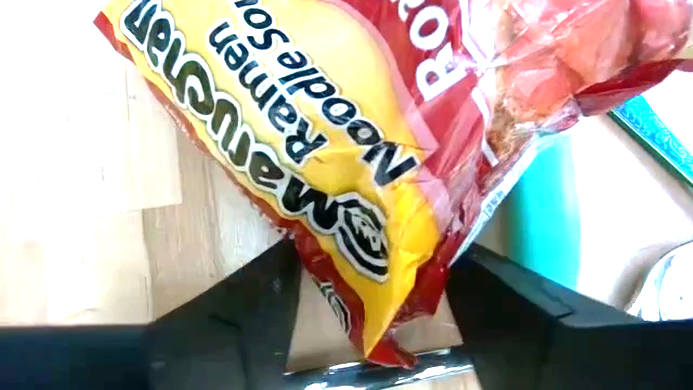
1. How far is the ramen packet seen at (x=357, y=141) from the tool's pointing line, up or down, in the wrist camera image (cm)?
up by 4 cm
